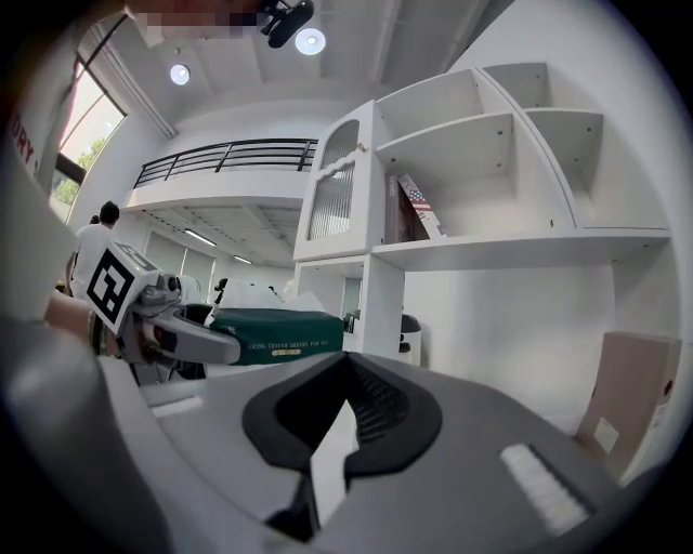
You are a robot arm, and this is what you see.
Please tell me the depth of the point at (225, 225) as seen from the camera. Reply in plain English.

About 317.2 cm.

Is the gap between the camera and the point at (326, 297) smaller than 35 cm? Yes or no?

no

Does the photo show a railed mezzanine? Yes or no?

yes

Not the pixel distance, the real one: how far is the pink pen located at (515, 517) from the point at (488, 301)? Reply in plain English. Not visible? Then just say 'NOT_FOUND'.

NOT_FOUND

